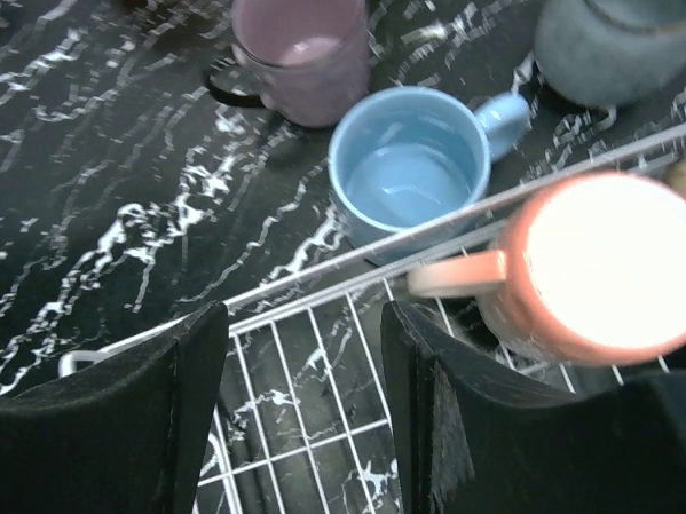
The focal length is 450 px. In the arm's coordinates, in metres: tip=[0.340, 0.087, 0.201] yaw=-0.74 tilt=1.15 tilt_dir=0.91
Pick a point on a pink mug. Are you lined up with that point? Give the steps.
Pink mug: pixel (584, 282)
Spot straight below the gripper: (356, 347)
Error right in the image ≈ 0.106 m
Error up in the image ≈ 0.014 m
Image right, in the arm's axes = (cos(yaw), sin(yaw)) = (cos(-0.74), sin(-0.74)) = (0.738, -0.674)
Image up, in the arm's axes = (-sin(yaw), cos(yaw)) = (0.674, 0.738)
Move = error right × image right + error up × image up = 0.106 × (0.738, -0.674) + 0.014 × (0.674, 0.738) = (0.088, -0.061) m
New position = tip + move = (0.340, 0.087) + (0.088, -0.061) = (0.428, 0.026) m
Length of the move = √(0.088² + (-0.061)²) = 0.107 m
Lined up (within 0.02 m)? 0.107 ≥ 0.02, so no
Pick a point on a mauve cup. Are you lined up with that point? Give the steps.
Mauve cup: pixel (301, 30)
Spot straight below the gripper: (356, 347)
Error right in the image ≈ -0.033 m
Error up in the image ≈ 0.237 m
Image right, in the arm's axes = (cos(yaw), sin(yaw)) = (cos(-0.74), sin(-0.74)) = (0.738, -0.674)
Image up, in the arm's axes = (-sin(yaw), cos(yaw)) = (0.674, 0.738)
Move = error right × image right + error up × image up = -0.033 × (0.738, -0.674) + 0.237 × (0.674, 0.738) = (0.135, 0.197) m
New position = tip + move = (0.340, 0.087) + (0.135, 0.197) = (0.475, 0.284) m
Length of the move = √(0.135² + 0.197²) = 0.239 m
Lined up (within 0.02 m)? 0.239 ≥ 0.02, so no
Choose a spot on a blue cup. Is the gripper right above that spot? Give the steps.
Blue cup: pixel (411, 156)
Spot straight below the gripper: (356, 347)
Error right in the image ≈ 0.045 m
Error up in the image ≈ 0.137 m
Image right, in the arm's axes = (cos(yaw), sin(yaw)) = (cos(-0.74), sin(-0.74)) = (0.738, -0.674)
Image up, in the arm's axes = (-sin(yaw), cos(yaw)) = (0.674, 0.738)
Move = error right × image right + error up × image up = 0.045 × (0.738, -0.674) + 0.137 × (0.674, 0.738) = (0.126, 0.071) m
New position = tip + move = (0.340, 0.087) + (0.126, 0.071) = (0.466, 0.158) m
Length of the move = √(0.126² + 0.071²) = 0.145 m
Lined up (within 0.02 m)? 0.145 ≥ 0.02, so no
